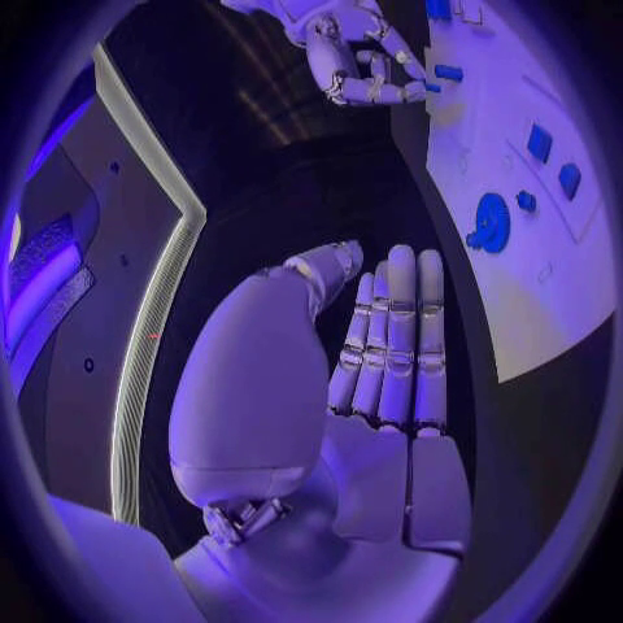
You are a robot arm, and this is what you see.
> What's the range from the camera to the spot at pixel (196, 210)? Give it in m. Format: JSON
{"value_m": 1.60}
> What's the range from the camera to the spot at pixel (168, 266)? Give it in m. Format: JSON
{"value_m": 1.29}
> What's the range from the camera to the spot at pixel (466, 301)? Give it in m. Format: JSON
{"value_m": 0.25}
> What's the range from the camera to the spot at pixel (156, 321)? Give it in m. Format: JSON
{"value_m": 1.11}
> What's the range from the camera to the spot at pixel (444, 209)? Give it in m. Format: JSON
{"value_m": 0.28}
